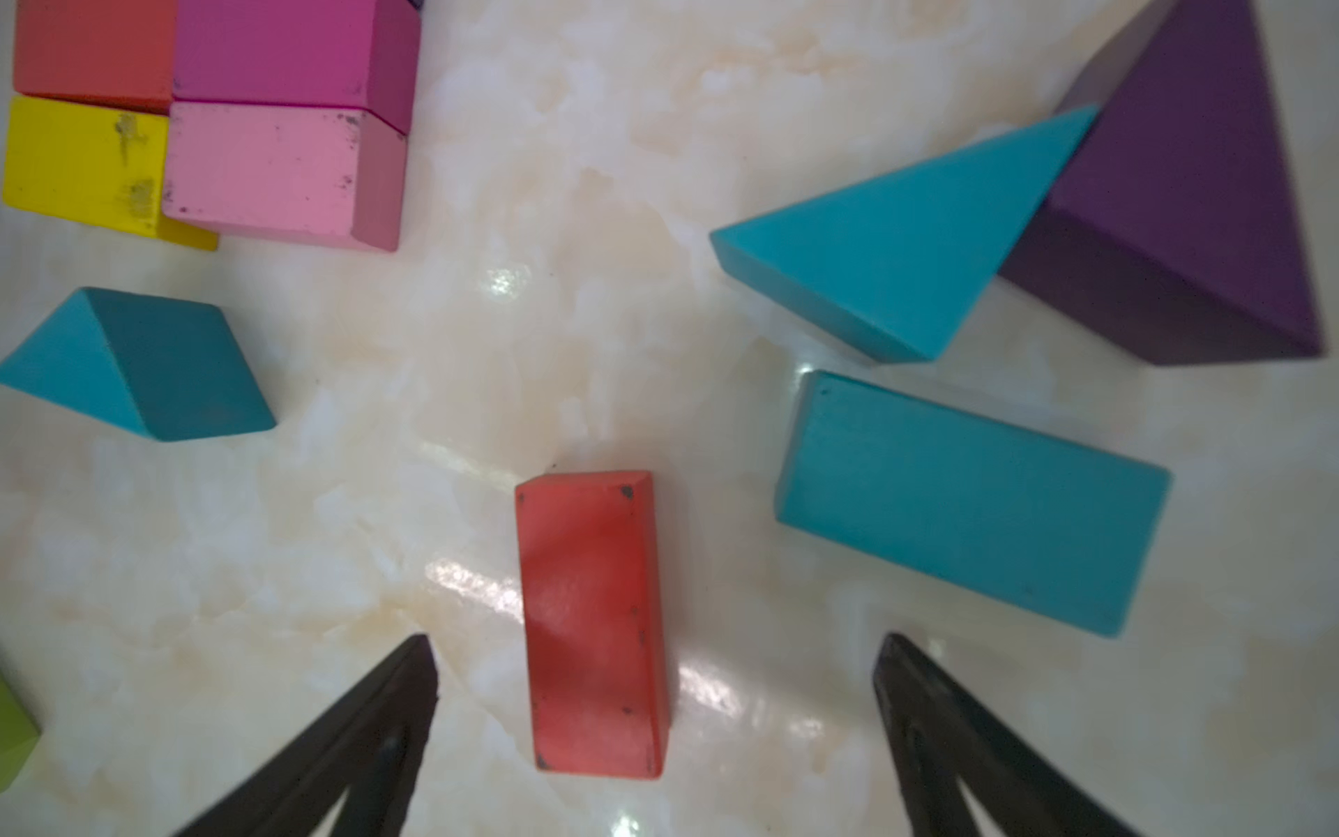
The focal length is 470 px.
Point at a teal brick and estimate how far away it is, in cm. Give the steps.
Pixel: (1025, 515)
Endpoints: (945, 579), (990, 420)
Apparent span = sqrt((990 - 945)**2 + (579 - 420)**2) = 165 px
True span ~ 2.9 cm
Depth = focal length * true span / apparent span = 470 * 2.9 / 165 = 8.3 cm
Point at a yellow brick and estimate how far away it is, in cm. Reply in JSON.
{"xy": [114, 149], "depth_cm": 12.7}
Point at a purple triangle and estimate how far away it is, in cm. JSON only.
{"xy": [1160, 248], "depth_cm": 6.8}
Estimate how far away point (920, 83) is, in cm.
10.1
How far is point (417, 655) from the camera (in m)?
0.093
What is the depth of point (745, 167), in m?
0.109
